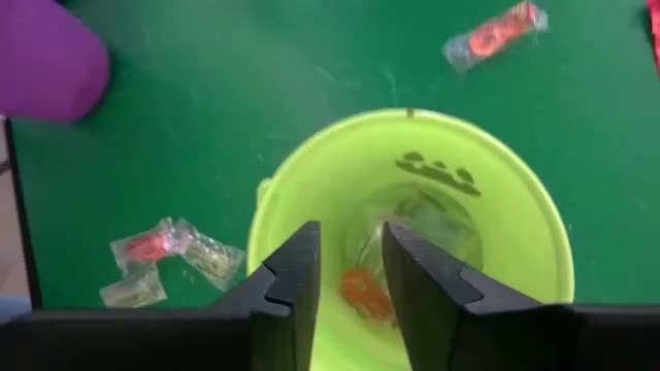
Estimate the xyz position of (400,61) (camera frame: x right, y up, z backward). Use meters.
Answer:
(0.063, 0.106, -0.288)

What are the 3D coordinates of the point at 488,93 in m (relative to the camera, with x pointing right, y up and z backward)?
(0.127, 0.071, -0.262)

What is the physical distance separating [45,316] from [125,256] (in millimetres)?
362

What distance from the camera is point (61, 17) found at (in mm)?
329

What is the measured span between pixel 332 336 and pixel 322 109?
19.1 cm

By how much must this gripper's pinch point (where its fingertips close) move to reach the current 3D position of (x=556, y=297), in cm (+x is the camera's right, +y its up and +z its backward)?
(8.7, -3.0, -3.1)

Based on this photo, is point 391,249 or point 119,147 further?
point 119,147

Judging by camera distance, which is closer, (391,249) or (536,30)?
(391,249)

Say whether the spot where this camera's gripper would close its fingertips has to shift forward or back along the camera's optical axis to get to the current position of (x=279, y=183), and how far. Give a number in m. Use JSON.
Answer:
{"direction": "forward", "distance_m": 0.073}

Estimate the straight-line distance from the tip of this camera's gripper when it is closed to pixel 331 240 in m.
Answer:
0.142

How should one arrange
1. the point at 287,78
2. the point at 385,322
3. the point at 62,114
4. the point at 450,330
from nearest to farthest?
the point at 450,330
the point at 385,322
the point at 287,78
the point at 62,114

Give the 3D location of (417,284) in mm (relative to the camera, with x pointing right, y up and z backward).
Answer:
(20, -23, -76)

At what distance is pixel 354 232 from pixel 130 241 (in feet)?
0.785

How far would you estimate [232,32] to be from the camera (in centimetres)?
35.0

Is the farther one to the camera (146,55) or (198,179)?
(146,55)

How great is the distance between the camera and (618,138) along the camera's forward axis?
0.757 ft

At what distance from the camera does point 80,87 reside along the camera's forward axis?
35.2 cm

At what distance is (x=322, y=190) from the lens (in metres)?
0.211

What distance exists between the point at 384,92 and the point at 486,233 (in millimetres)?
142

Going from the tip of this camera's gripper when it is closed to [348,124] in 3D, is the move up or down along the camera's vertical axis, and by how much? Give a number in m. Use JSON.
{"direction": "up", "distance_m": 0.049}

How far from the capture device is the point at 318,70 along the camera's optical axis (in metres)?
0.312

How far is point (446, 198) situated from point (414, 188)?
2.5cm

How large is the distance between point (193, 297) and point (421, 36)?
313mm

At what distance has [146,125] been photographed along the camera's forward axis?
36.6cm

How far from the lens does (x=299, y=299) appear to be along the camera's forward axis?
2.61 inches

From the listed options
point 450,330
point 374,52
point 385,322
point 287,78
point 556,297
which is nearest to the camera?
point 450,330

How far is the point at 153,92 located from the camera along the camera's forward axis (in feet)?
1.216
